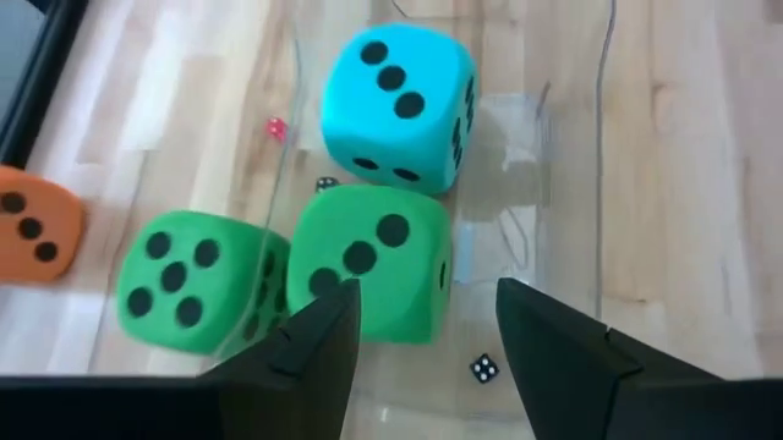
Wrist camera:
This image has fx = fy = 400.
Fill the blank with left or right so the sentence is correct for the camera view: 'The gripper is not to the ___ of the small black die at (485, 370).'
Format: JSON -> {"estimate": "right"}
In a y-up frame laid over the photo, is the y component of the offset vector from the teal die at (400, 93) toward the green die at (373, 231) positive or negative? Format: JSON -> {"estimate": "negative"}
